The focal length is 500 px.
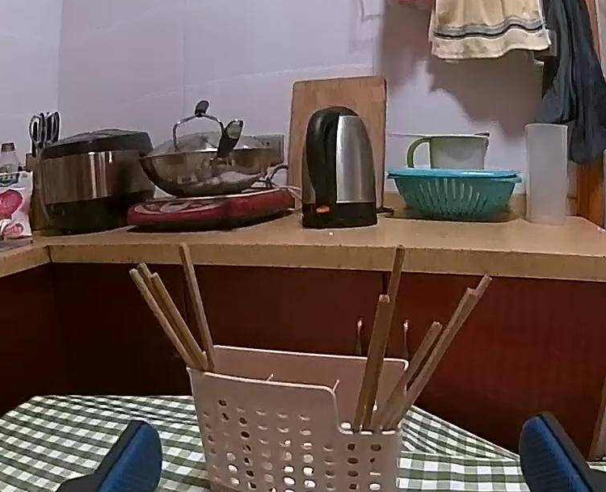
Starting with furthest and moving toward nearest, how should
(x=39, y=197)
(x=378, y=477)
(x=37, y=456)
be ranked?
(x=39, y=197), (x=37, y=456), (x=378, y=477)

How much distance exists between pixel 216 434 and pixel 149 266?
535 millimetres

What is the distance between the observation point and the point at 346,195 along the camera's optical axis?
0.91m

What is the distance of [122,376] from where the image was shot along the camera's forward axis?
96.2 centimetres

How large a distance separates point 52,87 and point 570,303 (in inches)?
68.90

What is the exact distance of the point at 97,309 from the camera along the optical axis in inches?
37.64

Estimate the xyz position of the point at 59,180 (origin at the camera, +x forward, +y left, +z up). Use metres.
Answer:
(1.066, 0.574, 0.163)

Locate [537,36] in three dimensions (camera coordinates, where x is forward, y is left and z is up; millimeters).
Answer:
(981, -527, 497)

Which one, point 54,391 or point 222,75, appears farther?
point 222,75

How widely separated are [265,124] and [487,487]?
1141 millimetres

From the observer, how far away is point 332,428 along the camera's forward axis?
1.214 ft

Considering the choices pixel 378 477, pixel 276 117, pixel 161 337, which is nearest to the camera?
pixel 378 477

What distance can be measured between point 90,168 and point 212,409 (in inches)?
33.47

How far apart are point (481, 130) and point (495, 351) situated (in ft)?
2.20

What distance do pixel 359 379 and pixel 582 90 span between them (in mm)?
944

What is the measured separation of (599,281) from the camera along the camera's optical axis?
61.2cm

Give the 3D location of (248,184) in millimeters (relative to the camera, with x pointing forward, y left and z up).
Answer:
(1094, 121, 137)

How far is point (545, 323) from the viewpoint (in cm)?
66.8

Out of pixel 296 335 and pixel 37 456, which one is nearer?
pixel 37 456

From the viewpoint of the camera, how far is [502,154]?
1161 mm

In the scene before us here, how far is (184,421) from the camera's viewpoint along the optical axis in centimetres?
60.5

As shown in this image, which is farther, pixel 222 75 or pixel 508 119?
pixel 222 75

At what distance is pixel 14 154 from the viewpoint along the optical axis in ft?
3.99
